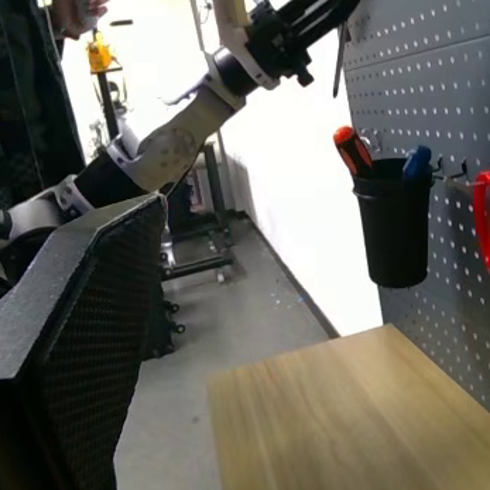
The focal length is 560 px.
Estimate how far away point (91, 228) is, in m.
0.08
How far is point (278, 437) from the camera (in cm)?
61.6
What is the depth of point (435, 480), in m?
0.51
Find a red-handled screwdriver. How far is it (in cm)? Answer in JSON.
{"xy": [353, 153], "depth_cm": 50.4}
